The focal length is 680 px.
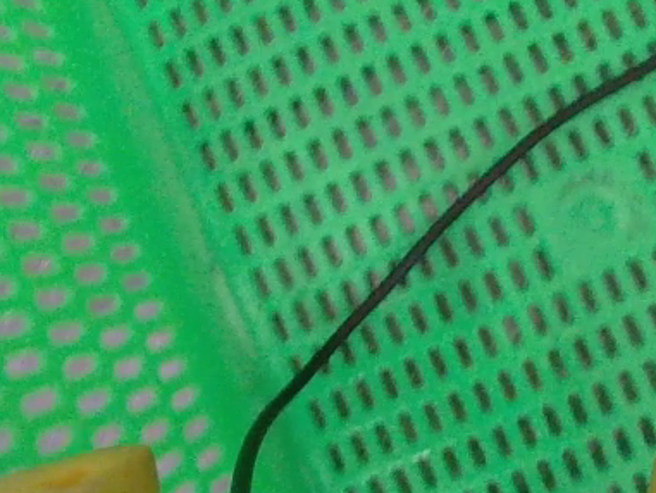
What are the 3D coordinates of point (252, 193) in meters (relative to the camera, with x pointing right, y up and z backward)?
(-0.019, 0.014, -0.176)

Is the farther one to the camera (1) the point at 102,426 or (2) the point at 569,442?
(2) the point at 569,442

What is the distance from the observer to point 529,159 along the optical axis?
16.1 cm

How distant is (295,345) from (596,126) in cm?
9.2

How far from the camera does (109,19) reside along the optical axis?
18.0 cm

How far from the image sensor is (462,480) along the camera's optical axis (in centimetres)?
16.2

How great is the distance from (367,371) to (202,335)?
0.134 ft

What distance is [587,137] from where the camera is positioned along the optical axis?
0.157 meters

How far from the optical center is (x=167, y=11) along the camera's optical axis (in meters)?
0.178

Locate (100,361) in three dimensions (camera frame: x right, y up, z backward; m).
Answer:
(-0.044, -0.023, -0.139)

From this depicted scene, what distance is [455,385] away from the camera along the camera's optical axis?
6.43 inches

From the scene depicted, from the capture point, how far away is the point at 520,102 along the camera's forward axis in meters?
0.161

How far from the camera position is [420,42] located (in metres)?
0.166

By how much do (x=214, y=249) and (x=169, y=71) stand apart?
4.8 cm

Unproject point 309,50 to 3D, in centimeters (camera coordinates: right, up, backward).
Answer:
(-0.5, 5.0, -17.2)

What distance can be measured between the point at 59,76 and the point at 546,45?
116 millimetres

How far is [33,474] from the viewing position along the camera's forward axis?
8.7 centimetres

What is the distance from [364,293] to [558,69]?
0.073 metres

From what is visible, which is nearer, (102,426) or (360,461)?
(102,426)

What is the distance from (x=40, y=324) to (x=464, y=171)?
0.098 metres

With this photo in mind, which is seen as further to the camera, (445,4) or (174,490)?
(445,4)
